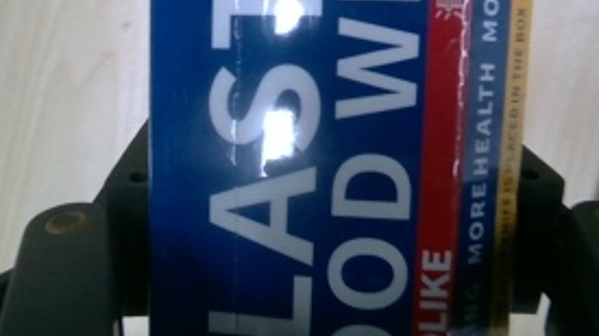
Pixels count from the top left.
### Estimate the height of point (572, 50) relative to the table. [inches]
Roughly 0.0 in.

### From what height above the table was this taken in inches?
Roughly 8.4 in.

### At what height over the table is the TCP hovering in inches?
Roughly 4.1 in.

